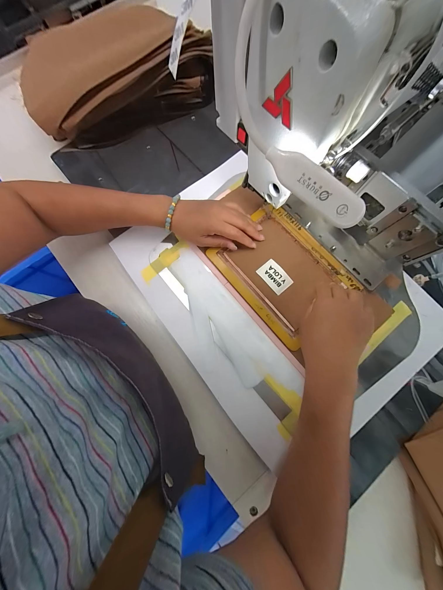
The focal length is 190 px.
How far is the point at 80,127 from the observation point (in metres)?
0.423

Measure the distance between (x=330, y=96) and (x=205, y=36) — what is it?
45.9 centimetres

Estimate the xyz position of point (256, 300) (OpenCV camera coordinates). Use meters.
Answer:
(0.060, 0.009, 0.335)

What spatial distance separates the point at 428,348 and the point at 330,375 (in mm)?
226

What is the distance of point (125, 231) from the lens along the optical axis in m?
0.367

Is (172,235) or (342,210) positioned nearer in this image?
(342,210)

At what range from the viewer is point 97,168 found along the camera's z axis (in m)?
0.475

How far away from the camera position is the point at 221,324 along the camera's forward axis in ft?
1.076

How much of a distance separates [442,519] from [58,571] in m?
0.444

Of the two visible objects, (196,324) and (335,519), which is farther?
(196,324)

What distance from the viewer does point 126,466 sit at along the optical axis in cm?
17.8

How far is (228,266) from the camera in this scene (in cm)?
34.9

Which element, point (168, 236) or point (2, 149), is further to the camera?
point (2, 149)

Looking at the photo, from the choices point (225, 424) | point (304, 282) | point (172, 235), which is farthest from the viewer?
point (172, 235)

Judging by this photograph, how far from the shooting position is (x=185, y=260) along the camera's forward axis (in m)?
0.356

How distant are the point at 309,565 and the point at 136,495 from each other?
187 mm

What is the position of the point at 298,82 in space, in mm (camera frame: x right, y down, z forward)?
(61, -169, 154)

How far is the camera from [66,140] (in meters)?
0.427

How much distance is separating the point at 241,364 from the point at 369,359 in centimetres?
21.0

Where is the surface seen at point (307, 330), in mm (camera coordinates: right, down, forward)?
(117, 48, 265)

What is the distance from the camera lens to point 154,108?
1.472ft

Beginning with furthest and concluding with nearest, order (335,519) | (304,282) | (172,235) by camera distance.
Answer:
1. (172,235)
2. (304,282)
3. (335,519)

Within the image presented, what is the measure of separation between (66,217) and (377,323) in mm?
538
